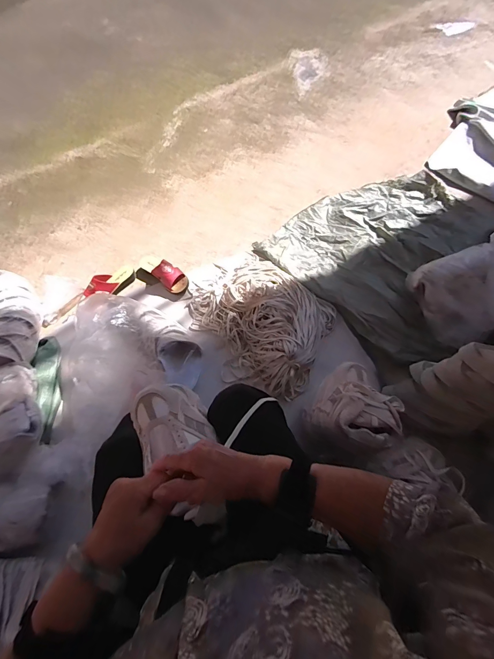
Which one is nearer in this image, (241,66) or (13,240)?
(13,240)

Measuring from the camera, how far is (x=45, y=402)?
978 millimetres

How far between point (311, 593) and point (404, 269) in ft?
3.459

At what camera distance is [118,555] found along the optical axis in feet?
1.043

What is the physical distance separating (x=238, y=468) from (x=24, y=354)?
3.163ft

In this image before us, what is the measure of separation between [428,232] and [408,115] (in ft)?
2.664

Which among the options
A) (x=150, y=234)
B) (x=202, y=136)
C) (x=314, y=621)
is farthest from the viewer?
(x=202, y=136)

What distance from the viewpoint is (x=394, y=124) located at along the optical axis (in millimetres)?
1577

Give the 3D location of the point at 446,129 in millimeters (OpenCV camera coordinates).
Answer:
(944, -946, 1520)

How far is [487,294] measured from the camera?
3.132 feet

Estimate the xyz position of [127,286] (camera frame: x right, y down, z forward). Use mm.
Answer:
(-443, -158, 1191)

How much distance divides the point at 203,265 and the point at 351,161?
33.35 inches

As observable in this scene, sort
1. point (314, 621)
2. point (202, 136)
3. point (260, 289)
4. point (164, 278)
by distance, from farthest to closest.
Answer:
1. point (202, 136)
2. point (164, 278)
3. point (260, 289)
4. point (314, 621)

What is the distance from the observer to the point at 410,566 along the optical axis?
27.1 cm

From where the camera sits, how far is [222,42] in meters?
2.134

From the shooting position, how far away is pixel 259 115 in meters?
1.711

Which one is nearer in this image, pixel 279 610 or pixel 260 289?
pixel 279 610

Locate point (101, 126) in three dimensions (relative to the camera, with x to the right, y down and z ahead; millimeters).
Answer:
(-806, -1126, 1776)

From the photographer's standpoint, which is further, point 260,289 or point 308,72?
point 308,72

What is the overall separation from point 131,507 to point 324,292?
0.903 meters

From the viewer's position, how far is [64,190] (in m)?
1.501

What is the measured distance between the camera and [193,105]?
179.3cm

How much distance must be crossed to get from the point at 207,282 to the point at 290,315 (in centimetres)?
35.7
